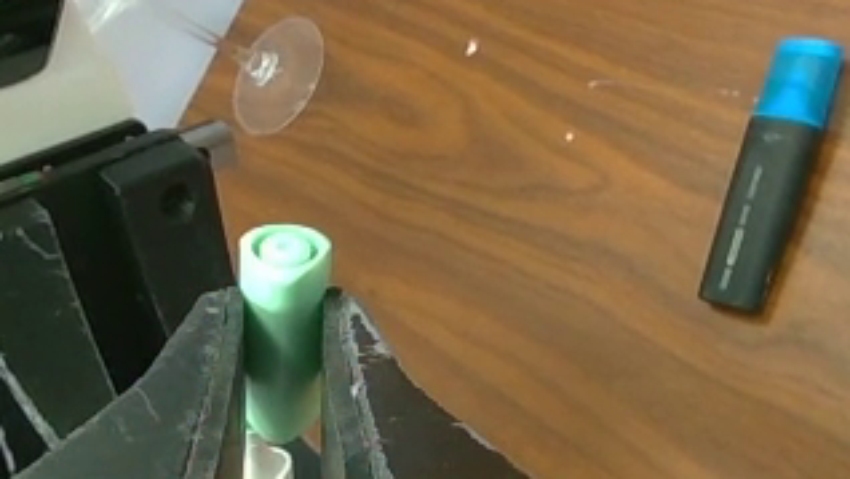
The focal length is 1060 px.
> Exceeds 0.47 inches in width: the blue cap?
yep
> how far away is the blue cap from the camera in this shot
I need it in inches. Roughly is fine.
The blue cap appears at a camera distance of 15 inches.
